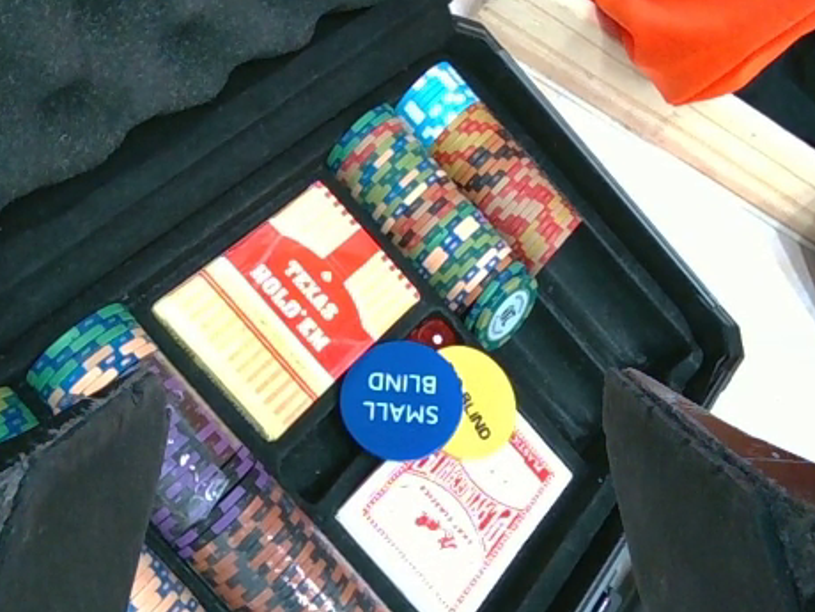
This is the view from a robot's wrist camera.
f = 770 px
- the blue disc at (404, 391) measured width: 47 millimetres
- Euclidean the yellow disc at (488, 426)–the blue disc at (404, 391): 40 millimetres
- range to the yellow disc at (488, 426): 315 millimetres
